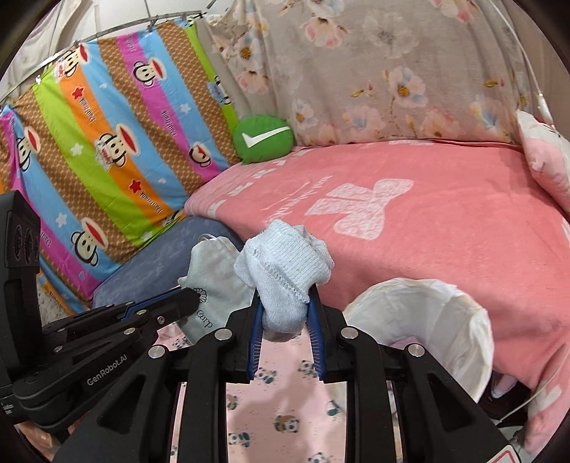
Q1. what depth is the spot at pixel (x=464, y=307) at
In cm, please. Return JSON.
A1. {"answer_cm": 24.3}

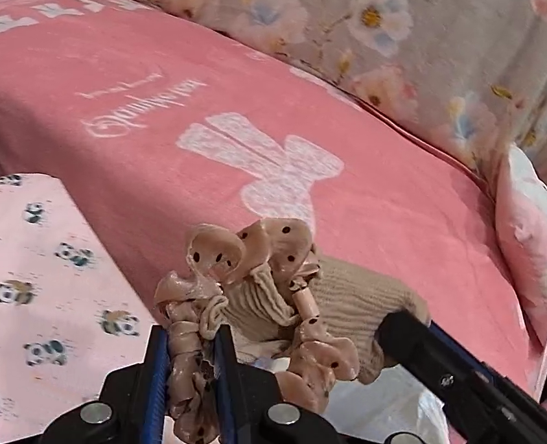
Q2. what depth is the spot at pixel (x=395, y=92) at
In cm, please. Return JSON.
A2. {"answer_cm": 94.5}

